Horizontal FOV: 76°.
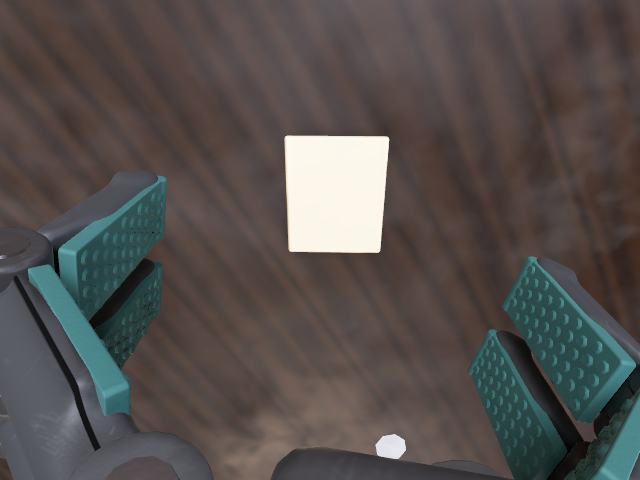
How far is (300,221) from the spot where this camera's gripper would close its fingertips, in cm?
6.7

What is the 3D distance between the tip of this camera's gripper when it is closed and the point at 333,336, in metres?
0.10

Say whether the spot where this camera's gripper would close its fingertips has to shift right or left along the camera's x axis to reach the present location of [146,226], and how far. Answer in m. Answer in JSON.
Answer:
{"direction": "left", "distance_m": 0.052}

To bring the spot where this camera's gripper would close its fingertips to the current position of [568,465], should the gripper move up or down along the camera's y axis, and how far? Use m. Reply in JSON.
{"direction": "down", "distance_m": 0.041}

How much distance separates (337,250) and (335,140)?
55 mm

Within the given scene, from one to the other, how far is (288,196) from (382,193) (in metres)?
0.04

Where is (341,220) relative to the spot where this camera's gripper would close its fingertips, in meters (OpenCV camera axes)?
(0.005, -0.024, 0.060)

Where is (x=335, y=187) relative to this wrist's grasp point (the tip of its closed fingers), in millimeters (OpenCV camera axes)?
(2, -39, 53)

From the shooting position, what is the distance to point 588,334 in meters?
0.10

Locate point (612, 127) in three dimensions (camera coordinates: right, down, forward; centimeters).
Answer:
(12.6, -4.9, 17.6)

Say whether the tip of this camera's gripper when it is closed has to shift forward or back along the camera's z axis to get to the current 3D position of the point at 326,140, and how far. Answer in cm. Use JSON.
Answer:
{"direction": "forward", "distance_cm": 4.3}

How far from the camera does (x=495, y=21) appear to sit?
159 millimetres

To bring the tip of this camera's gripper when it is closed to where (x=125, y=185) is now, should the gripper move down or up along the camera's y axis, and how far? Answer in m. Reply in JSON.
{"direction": "up", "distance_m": 0.029}

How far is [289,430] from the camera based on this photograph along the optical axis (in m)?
0.27

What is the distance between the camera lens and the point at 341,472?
26 millimetres

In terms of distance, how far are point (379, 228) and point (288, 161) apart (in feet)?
0.18

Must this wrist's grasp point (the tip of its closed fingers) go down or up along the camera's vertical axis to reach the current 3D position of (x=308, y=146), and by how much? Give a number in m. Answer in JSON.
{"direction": "up", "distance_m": 0.056}

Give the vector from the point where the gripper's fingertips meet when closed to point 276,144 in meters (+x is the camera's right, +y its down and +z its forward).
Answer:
(-0.024, -0.057, 0.047)

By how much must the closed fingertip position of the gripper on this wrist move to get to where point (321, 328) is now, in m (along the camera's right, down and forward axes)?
(-0.004, 0.035, 0.095)

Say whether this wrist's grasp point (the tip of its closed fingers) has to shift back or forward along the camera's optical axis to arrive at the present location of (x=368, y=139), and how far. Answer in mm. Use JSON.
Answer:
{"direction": "forward", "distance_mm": 43}
